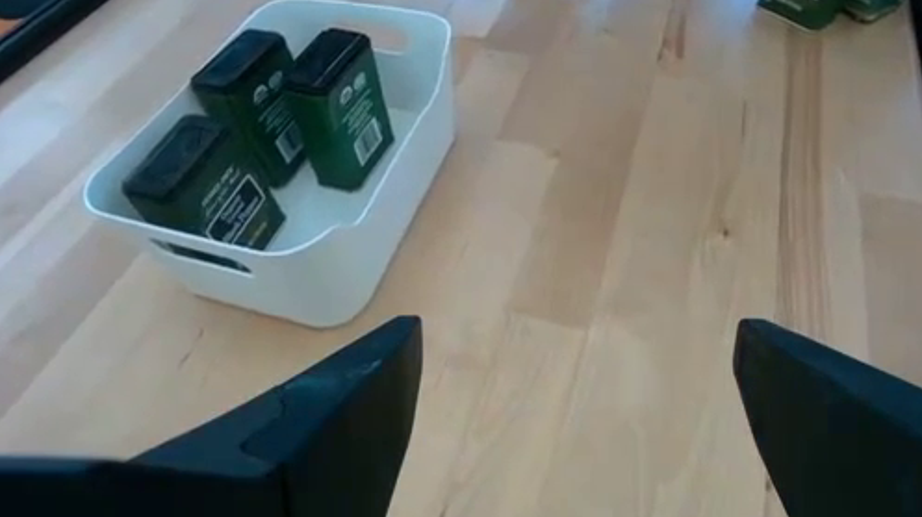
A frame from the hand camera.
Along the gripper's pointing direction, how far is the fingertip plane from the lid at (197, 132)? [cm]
around 21.4 centimetres
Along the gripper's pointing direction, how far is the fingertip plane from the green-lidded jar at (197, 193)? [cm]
around 19.5 centimetres
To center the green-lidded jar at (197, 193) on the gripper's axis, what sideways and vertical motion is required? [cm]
left by 16.7 centimetres, then down by 2.6 centimetres
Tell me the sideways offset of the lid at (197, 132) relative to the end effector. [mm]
left by 171 millimetres
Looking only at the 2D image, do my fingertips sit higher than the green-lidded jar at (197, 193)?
no
